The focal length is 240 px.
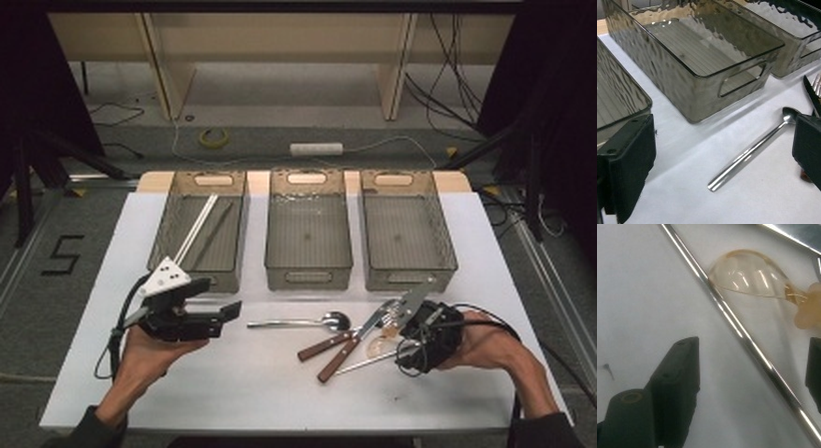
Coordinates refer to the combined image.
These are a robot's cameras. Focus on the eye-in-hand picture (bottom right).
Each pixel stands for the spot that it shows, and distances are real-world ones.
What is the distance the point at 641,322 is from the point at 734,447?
0.265ft

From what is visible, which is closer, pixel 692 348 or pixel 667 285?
pixel 692 348

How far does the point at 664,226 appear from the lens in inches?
5.17

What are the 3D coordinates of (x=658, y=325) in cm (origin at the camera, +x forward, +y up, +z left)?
(12.8, 0.5, 2.6)

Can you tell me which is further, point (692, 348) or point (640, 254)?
point (640, 254)

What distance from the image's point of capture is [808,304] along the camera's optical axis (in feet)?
0.349

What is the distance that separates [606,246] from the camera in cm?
13.4

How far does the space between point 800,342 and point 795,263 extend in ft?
0.136

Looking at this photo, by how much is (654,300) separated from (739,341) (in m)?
0.049

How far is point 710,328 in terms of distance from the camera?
12.6 centimetres

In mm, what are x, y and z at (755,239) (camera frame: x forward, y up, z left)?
(126, 52, -25)

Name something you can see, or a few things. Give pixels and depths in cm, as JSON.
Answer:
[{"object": "thin metal rod", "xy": [741, 335], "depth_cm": 12.4}]

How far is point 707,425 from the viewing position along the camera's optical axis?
0.123 meters

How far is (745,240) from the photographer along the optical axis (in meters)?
0.127

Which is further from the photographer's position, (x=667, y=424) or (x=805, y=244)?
(x=805, y=244)

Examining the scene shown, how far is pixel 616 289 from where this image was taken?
132 mm

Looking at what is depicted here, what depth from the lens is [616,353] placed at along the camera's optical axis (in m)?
0.129

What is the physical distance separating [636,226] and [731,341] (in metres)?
0.080
